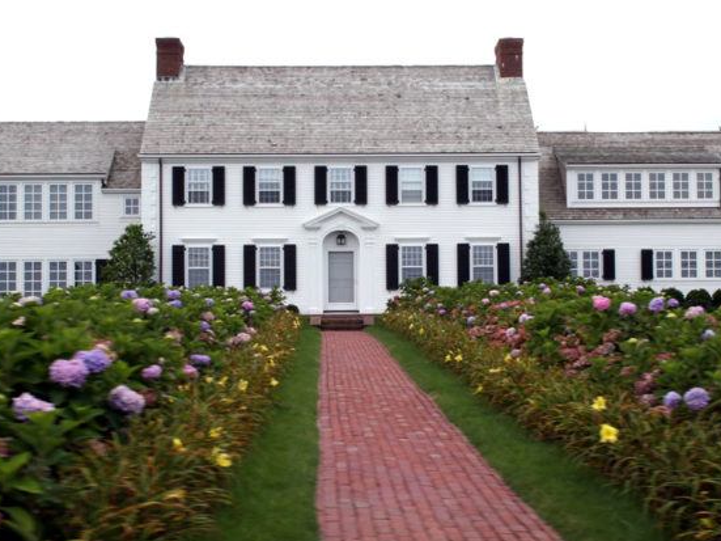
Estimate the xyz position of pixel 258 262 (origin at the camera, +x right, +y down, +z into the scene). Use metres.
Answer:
(-3.25, -0.25, 28.27)

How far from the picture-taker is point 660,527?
5448 millimetres

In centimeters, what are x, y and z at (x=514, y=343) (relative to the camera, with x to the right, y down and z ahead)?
(205, 97, 1169)

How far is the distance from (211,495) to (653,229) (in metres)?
25.8

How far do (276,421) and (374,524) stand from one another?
3.59 m

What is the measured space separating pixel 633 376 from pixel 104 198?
24673 millimetres

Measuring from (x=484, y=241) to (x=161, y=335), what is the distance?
20.5 meters

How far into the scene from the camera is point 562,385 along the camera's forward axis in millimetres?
8618

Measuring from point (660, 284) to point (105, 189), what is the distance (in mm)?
18762

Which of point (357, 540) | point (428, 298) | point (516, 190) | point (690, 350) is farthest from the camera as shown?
point (516, 190)

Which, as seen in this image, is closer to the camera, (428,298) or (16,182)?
(428,298)

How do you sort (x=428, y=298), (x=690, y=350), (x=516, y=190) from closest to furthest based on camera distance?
(x=690, y=350), (x=428, y=298), (x=516, y=190)

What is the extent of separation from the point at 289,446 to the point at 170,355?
1.63m

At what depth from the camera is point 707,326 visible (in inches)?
334

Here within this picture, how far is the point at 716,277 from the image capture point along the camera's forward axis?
29.3 m

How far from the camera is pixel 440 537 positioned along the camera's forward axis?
5612 mm

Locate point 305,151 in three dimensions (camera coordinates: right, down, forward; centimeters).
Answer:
(-175, -381, 2825)

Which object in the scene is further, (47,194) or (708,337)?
(47,194)

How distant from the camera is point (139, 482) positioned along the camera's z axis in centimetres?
516

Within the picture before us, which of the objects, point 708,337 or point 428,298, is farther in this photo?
point 428,298

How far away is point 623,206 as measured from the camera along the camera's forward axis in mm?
29924

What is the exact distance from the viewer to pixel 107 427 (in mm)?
5710

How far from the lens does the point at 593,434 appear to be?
23.2 ft
